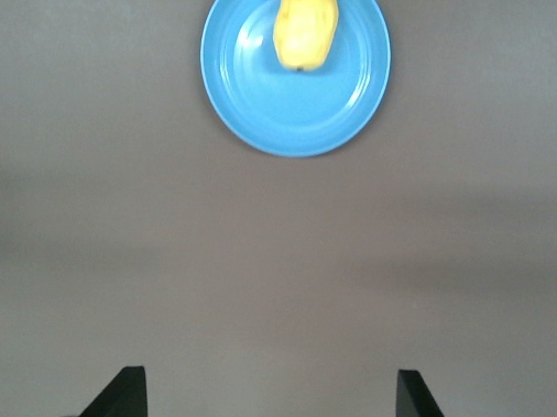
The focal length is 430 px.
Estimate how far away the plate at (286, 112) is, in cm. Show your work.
True size ≈ 20.0 cm
Opposite edges: (200, 57), (390, 57)
Size in the image = 390 − 200 = 190 px
Distance from the camera = focal length × true size / size in the image = 430 × 20.0 / 190 = 45.3 cm
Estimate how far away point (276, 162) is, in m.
0.499
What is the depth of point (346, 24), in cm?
44.7
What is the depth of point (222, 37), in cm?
45.0
